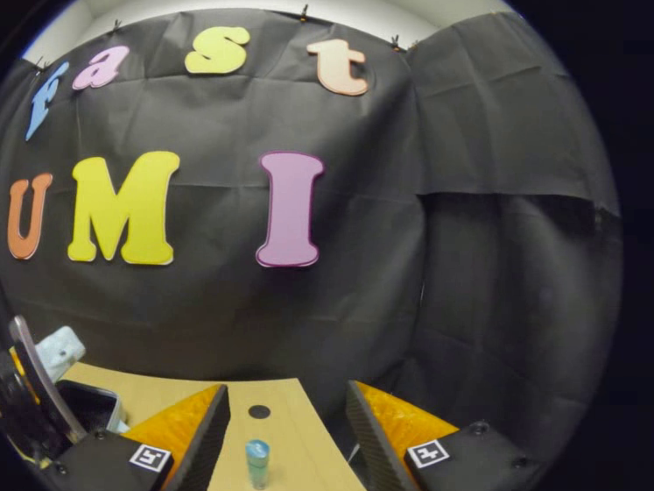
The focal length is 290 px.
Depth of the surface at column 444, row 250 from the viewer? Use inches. 35.3 inches.
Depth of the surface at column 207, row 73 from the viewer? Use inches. 27.5 inches.
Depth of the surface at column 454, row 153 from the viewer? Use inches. 32.2 inches.
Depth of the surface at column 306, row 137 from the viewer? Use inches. 31.9 inches.
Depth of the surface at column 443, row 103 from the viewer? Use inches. 33.1 inches.
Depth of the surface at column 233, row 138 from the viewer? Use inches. 29.0 inches.
